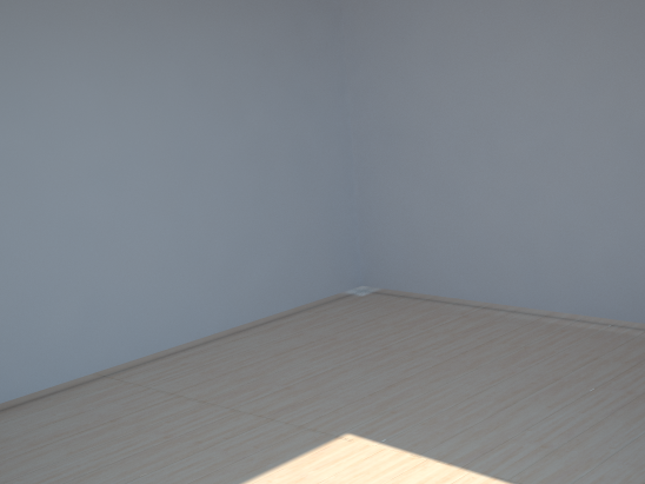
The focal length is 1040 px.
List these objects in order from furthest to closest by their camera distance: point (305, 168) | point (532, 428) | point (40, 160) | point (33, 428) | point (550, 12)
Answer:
point (305, 168) → point (550, 12) → point (40, 160) → point (33, 428) → point (532, 428)

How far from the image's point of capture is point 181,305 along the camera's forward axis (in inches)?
265

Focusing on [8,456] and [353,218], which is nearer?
[8,456]

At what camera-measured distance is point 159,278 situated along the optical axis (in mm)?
6581

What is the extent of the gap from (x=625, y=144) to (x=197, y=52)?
271 cm

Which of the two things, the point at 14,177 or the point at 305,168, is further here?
the point at 305,168

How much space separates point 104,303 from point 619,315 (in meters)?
3.15

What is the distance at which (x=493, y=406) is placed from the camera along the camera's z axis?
17.2ft

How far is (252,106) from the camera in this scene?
7027 mm

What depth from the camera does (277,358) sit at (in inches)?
252

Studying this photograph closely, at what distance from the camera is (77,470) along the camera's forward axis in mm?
4920

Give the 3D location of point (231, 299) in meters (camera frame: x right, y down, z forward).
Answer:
(-0.60, 0.38, 7.01)

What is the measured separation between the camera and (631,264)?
20.7 feet

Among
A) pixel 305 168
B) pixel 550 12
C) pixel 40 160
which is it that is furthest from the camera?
pixel 305 168

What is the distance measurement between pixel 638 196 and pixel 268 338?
2525 mm

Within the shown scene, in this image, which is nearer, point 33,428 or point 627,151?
point 33,428

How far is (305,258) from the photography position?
24.5 ft

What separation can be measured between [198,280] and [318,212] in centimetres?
116

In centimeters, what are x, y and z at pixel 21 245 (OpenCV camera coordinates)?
(-163, 2, 590)

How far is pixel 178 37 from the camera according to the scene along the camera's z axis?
655 cm

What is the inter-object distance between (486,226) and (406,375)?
5.19ft

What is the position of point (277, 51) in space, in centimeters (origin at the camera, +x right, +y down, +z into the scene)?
(-30, -128, 715)

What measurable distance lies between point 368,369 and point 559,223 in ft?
5.35
